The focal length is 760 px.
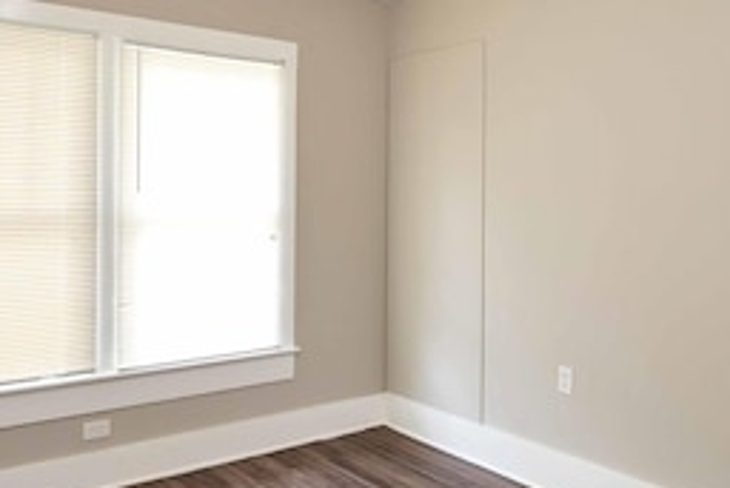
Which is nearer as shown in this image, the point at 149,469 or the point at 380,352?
the point at 149,469

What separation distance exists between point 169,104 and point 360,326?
180 cm

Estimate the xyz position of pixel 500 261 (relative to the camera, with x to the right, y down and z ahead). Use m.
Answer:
(0.74, 0.08, 4.08)

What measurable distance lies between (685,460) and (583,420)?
54cm

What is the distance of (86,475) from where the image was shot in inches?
150

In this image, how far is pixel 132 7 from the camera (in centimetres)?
377

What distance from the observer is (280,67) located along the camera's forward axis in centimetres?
432

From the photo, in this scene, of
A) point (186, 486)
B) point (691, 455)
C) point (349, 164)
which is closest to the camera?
point (691, 455)

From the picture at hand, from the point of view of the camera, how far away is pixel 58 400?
3.69 m

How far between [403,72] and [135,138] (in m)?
1.70

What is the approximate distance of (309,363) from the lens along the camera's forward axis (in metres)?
4.57

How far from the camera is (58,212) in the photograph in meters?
3.67

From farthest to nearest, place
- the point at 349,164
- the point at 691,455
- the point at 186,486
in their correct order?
the point at 349,164 → the point at 186,486 → the point at 691,455

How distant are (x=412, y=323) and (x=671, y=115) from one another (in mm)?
2096

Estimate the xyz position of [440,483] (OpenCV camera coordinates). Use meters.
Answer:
(0.40, 1.21, 3.95)

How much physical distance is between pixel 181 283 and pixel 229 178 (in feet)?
2.07

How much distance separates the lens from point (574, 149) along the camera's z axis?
3636 mm

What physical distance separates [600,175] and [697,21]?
0.80 m

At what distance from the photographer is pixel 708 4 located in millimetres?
3038

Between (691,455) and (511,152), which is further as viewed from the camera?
(511,152)

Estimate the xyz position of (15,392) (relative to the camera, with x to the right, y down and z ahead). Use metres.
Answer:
(-1.58, 0.66, 3.56)

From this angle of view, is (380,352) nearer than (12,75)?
No

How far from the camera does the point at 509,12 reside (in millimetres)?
3931
